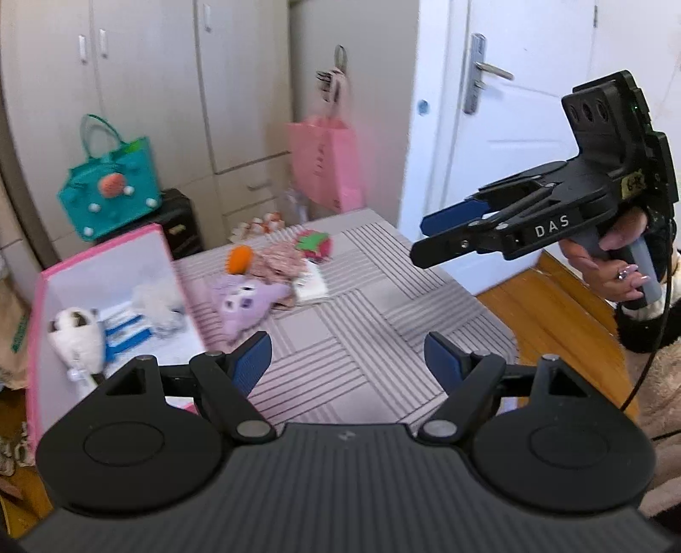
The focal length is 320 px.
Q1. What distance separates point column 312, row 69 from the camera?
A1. 96.4 centimeters.

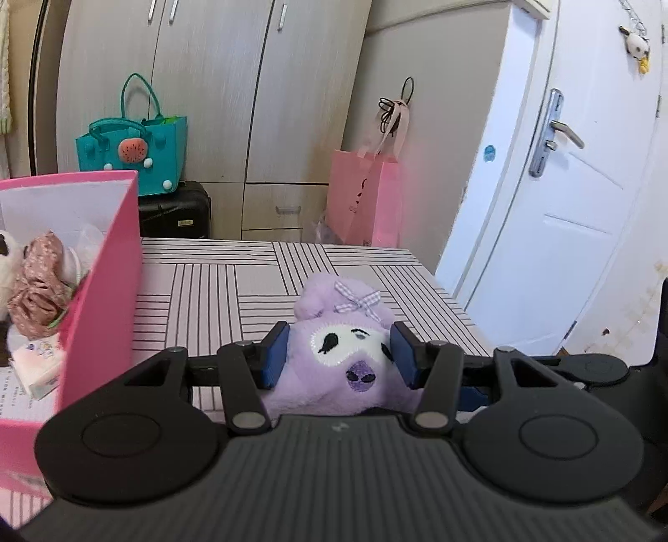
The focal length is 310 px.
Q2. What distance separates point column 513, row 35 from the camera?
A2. 42.2 centimeters.

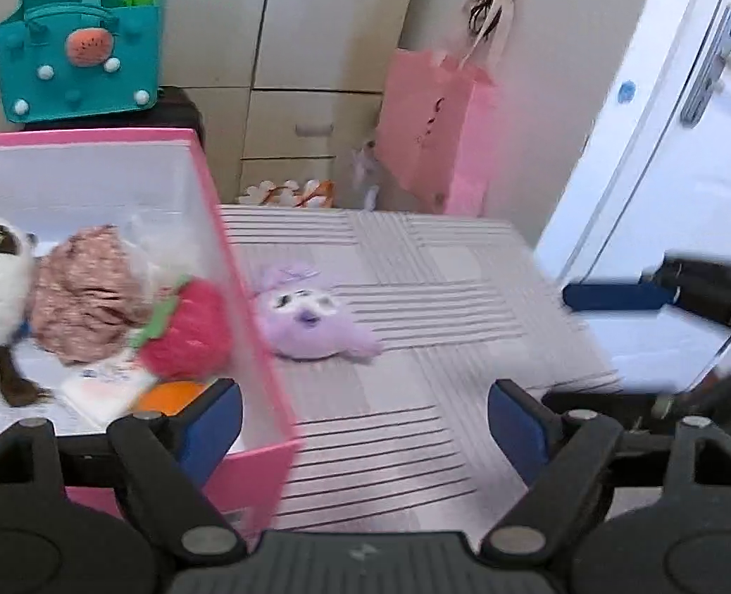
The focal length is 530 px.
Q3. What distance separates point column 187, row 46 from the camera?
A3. 97.2 centimeters.

